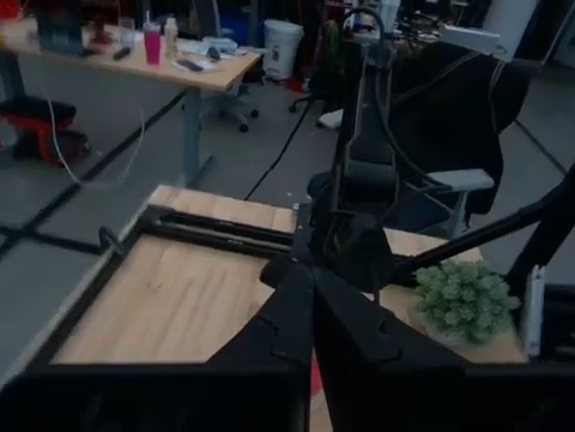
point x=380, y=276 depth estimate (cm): 42
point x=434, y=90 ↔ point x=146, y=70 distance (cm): 136
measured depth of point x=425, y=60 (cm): 183
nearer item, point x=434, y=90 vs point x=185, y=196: point x=185, y=196
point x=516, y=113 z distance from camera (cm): 150
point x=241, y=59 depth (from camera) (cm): 231
